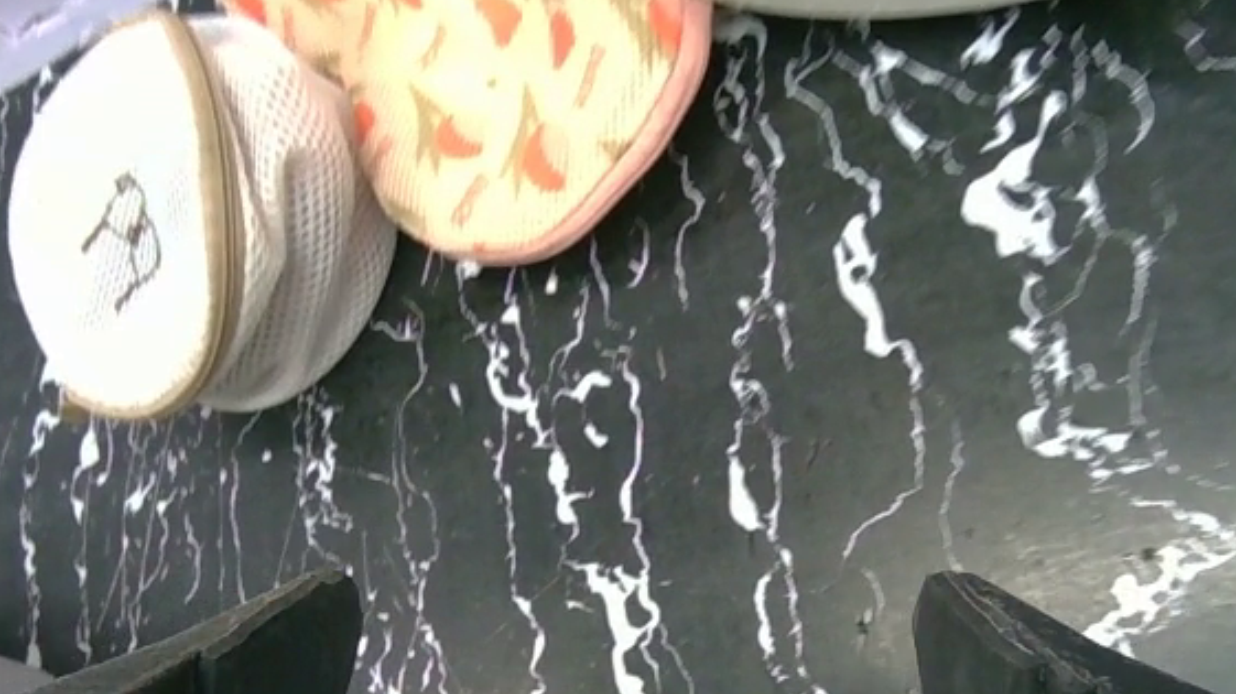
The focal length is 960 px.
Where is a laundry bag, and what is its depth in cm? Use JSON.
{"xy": [201, 230], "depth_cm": 32.8}
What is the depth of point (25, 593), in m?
0.469
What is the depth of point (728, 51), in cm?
36.8
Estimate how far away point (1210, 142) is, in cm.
29.1
